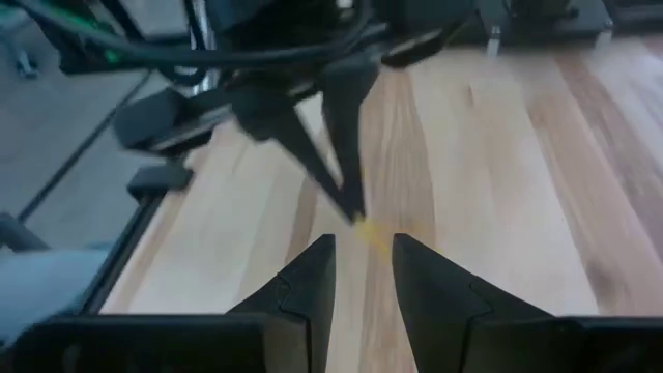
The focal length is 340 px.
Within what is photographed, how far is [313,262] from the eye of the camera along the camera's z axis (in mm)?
82

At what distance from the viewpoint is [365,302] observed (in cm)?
21.2

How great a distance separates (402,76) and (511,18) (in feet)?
0.45

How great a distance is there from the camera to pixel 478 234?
0.23m

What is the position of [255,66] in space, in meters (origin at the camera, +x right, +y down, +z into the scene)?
(-0.034, -0.054, 0.148)

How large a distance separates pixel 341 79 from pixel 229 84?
54mm

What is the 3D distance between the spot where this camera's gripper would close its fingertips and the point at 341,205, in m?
0.07

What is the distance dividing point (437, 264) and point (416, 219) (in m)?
0.17

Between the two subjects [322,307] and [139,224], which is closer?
[322,307]

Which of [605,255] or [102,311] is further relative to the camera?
[102,311]

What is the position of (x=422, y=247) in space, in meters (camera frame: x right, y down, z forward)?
(0.025, 0.016, 0.094)

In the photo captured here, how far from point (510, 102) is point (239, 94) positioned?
0.27 metres

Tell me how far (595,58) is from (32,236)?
99.6 centimetres

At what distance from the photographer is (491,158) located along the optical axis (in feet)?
0.90

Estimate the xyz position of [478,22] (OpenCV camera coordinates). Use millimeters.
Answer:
(165, -190, 377)

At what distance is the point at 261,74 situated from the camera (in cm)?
16.0

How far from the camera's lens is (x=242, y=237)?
25.9cm

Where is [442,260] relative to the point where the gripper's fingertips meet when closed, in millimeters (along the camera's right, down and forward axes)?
(17, -1, -25)

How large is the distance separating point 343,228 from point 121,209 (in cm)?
157.9

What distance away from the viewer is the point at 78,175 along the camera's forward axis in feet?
5.62

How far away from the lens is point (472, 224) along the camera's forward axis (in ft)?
0.78

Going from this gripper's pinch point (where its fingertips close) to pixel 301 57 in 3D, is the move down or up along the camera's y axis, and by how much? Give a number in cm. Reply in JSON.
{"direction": "up", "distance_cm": 7.9}

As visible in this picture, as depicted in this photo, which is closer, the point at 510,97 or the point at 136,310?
the point at 136,310

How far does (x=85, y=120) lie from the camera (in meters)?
2.06

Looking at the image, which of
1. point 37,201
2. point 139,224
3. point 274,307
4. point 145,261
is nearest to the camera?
point 274,307

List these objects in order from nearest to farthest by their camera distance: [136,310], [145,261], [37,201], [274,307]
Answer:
[274,307], [136,310], [145,261], [37,201]

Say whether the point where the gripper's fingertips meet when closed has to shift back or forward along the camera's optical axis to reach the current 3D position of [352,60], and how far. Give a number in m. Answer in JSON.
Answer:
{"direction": "forward", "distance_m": 0.054}
